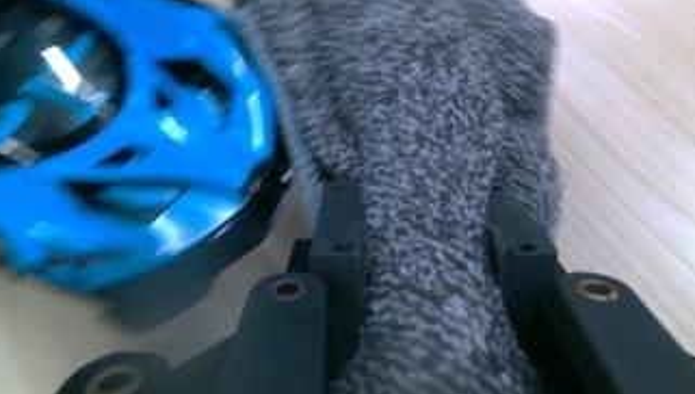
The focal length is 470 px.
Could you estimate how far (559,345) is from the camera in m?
0.061

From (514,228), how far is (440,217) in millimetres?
12

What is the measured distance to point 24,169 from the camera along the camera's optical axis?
87 millimetres

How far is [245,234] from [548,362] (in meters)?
0.059

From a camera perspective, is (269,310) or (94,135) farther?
(94,135)

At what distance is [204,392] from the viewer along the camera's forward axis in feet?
0.196

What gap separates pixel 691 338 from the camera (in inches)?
5.97

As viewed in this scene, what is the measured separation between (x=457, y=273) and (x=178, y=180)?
0.173 ft

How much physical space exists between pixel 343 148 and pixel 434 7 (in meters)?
0.038

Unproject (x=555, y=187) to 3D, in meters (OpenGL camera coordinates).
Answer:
(0.045, 0.002, -0.099)

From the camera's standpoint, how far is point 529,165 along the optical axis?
0.095 m

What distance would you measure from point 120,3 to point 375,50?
5.9cm

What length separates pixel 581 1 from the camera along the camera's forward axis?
0.726 ft

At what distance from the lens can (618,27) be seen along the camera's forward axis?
0.215 metres

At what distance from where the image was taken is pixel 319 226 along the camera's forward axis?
0.080 m

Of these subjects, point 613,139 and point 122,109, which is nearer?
point 122,109

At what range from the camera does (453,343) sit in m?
0.066

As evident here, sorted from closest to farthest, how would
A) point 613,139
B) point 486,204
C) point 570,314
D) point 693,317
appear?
point 570,314
point 486,204
point 693,317
point 613,139

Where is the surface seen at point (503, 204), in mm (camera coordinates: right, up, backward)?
(29, -1, -86)

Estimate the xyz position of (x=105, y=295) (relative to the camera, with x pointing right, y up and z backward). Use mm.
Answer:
(-41, -17, -83)

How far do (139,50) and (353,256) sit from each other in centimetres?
6.5

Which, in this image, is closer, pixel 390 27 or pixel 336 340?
pixel 336 340

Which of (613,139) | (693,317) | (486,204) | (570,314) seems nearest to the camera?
(570,314)
